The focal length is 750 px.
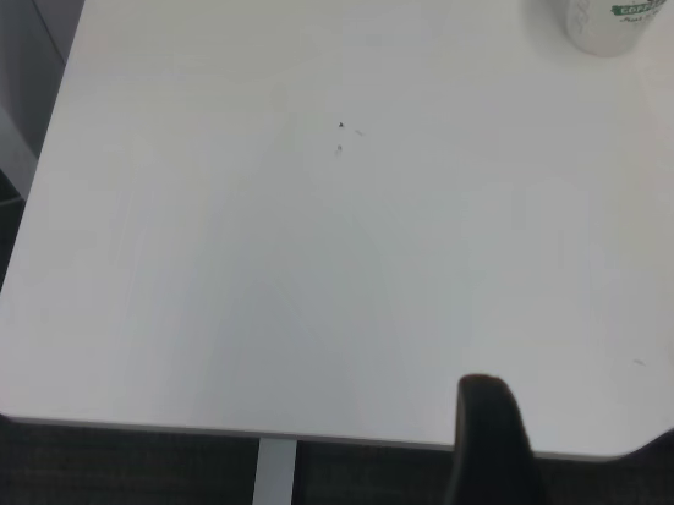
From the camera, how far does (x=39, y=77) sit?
0.730 meters

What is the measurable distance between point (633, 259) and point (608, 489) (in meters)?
0.861

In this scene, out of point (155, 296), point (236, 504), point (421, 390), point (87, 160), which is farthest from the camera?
point (236, 504)

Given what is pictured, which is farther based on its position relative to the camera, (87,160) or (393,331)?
(87,160)

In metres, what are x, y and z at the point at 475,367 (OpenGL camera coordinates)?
(0.090, -0.075, -0.484)

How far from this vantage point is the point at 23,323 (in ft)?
1.646

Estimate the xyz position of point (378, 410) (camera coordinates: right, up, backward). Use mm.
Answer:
(26, -100, -472)

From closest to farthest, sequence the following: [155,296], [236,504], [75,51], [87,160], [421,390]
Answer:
[421,390]
[155,296]
[87,160]
[75,51]
[236,504]

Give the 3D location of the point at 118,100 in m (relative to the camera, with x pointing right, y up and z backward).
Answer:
(-0.168, 0.116, -0.582)

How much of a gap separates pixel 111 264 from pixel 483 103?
30.0 centimetres

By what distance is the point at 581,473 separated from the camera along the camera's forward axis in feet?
4.119

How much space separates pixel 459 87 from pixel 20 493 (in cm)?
106.5

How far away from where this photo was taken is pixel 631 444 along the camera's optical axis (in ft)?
1.514

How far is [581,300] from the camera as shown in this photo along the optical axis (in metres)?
0.504

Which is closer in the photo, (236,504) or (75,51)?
(75,51)

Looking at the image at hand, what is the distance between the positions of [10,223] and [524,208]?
126.5cm

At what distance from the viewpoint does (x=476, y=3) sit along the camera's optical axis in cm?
62.1

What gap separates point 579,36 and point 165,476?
3.261ft

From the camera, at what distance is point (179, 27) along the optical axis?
0.614 meters

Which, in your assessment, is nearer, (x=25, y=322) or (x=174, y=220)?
(x=25, y=322)

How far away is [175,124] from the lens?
0.572 m

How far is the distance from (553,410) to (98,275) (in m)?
0.313

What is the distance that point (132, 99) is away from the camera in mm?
582
